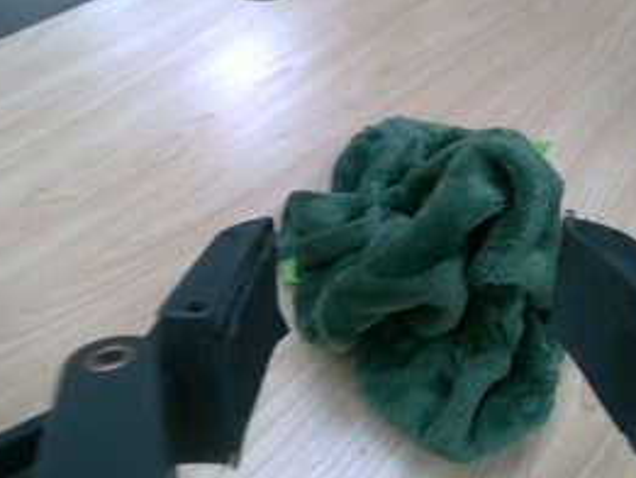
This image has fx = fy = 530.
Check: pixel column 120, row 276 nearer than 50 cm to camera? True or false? true
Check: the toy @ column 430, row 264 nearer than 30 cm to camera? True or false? true
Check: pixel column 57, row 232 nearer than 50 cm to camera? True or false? true
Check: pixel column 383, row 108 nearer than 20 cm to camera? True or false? false
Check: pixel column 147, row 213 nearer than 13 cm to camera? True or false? false
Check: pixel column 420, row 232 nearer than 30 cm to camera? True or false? true
